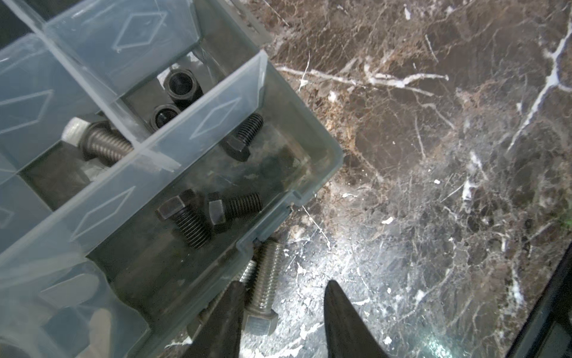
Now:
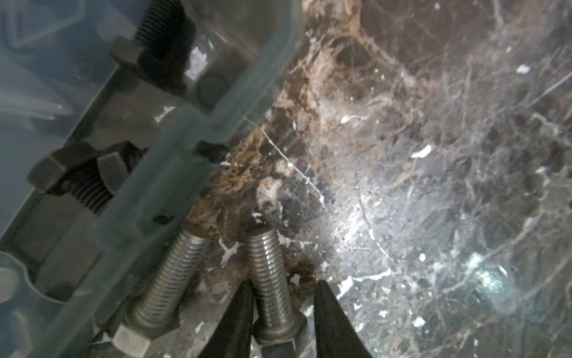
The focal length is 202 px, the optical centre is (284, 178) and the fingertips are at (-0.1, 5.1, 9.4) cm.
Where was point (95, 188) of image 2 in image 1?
[192, 219]
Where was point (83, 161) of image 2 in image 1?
[191, 201]
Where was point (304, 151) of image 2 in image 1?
[320, 211]
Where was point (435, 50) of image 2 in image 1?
[393, 165]
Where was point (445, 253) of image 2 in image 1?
[402, 289]
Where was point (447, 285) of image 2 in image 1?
[404, 312]
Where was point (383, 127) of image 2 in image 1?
[366, 203]
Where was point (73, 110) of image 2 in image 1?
[182, 167]
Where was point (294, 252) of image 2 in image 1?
[308, 279]
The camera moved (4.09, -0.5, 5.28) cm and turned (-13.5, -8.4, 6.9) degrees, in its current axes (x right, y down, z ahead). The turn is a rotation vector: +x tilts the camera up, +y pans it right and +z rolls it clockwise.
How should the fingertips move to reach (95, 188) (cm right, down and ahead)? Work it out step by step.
Match in image 1: (192, 219)
Lens distortion: small
Without the rotation = (192, 219) rotated by (13.5, 8.4, -6.9) degrees = (230, 178)
Shift in x = 230 - 95 = 135 px
Pixels from centre = 230 - 284 = -54 px
Depth = (focal length * move right - pixels from centre * move ahead) / shift = (202 * 4.09 - (-54) * 5.28) / 135 = (826.18 - (-285.12)) / 135 = 1111.3 / 135 = 8.2 cm
Right of the camera = (x - centre x) * depth / focal length = (95 - 284) * 8.2 / 202 = -7.7 cm
Down from the camera = (y - centre y) * depth / focal length = (188 - 178) * 8.2 / 202 = 0.4 cm
Offset = (right, down, depth) - fingertips = (-7.7, 0.4, 8.2) - (-0.1, 5.1, 9.4) = (-7.6, -4.7, -1.2) cm
Would the fingertips close on that exact spot? no
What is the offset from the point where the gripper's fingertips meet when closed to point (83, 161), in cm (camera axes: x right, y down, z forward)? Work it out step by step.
Match in image 1: (191, 201)
Lens distortion: small
Without the rotation = (191, 201) rotated by (13.5, 8.4, -6.9) degrees = (226, 162)
Shift in x = 226 - 83 = 143 px
Pixels from centre = 226 - 284 = -58 px
Depth = (focal length * move right - pixels from centre * move ahead) / shift = (202 * 4.09 - (-58) * 5.28) / 143 = (826.18 - (-306.24)) / 143 = 1132.42 / 143 = 7.9 cm
Right of the camera = (x - centre x) * depth / focal length = (83 - 284) * 7.9 / 202 = -7.9 cm
Down from the camera = (y - centre y) * depth / focal length = (161 - 178) * 7.9 / 202 = -0.7 cm
Offset = (right, down, depth) - fingertips = (-7.9, -0.7, 7.9) - (-0.1, 5.1, 9.4) = (-7.8, -5.8, -1.5) cm
Would the fingertips close on that exact spot? no
